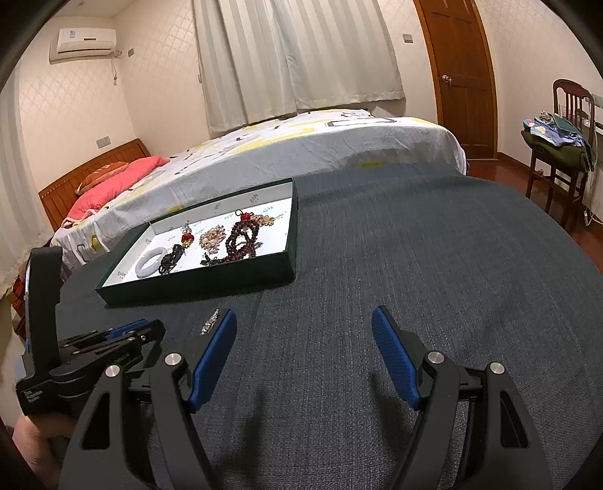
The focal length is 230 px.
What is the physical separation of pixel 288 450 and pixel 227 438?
0.143 ft

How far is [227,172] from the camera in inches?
22.51

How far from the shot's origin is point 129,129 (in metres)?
1.602

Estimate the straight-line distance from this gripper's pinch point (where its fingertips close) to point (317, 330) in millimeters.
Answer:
54

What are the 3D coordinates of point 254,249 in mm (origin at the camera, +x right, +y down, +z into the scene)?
(-61, -5, 278)

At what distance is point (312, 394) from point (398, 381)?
3.23 inches

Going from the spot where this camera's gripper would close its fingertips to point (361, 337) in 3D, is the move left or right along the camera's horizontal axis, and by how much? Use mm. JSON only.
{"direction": "right", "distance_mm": 42}

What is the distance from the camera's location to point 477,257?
0.617 feet

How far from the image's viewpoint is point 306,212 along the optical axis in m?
0.337

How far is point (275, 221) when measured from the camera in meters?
0.336

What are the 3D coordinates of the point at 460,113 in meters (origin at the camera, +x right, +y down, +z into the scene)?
(1.483, -1.331, 1.513)

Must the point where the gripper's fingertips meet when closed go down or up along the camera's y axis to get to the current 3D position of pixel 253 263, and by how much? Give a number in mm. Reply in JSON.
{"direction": "up", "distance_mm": 27}

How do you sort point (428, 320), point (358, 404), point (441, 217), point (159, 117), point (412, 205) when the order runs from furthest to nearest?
point (159, 117) > point (412, 205) > point (441, 217) > point (428, 320) > point (358, 404)

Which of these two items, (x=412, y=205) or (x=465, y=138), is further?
(x=465, y=138)

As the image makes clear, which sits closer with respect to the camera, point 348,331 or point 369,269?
point 348,331

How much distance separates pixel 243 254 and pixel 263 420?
0.193 meters

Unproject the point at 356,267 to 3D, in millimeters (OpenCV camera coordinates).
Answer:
(51, 14, 223)

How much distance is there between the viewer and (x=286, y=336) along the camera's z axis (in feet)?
0.582

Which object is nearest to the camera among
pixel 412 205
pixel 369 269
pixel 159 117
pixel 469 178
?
pixel 369 269

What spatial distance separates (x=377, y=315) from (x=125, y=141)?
2.600m

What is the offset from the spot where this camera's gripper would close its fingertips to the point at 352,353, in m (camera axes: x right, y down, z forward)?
(0.033, 0.036, 0.024)

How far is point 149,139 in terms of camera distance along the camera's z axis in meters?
1.758

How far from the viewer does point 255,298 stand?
220mm

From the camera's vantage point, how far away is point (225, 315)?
104mm

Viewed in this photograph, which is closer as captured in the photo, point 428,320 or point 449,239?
point 428,320

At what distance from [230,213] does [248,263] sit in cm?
22.2

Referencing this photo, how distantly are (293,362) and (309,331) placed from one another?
0.029 meters
